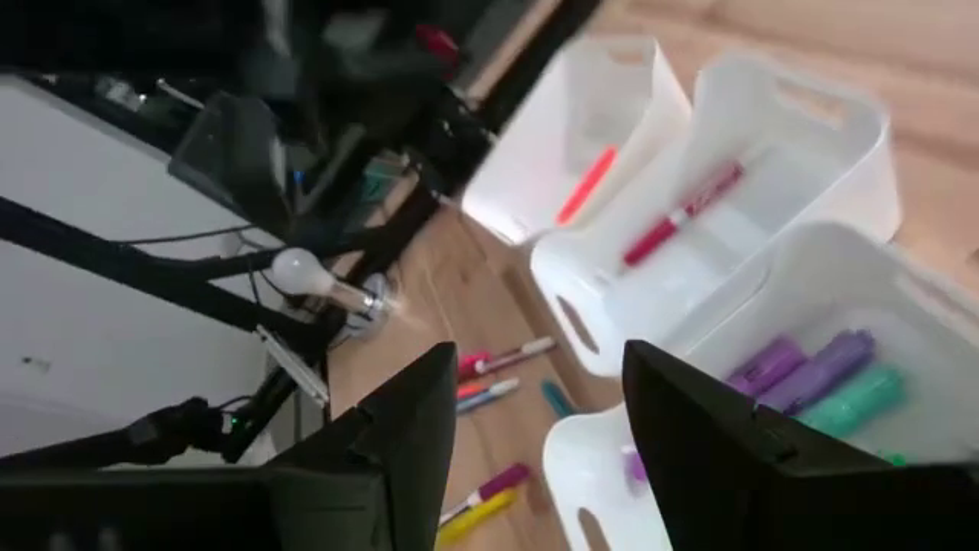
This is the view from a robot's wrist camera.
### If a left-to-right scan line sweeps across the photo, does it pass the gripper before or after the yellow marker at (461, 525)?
after

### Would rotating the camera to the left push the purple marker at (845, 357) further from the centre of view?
yes

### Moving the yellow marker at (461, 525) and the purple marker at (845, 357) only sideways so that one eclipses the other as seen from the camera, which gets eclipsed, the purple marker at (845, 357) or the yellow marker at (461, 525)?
the yellow marker

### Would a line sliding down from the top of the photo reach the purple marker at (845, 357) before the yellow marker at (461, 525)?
yes

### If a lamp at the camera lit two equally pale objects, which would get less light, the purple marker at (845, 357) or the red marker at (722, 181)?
the red marker

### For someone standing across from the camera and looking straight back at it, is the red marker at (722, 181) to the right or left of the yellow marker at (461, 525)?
left

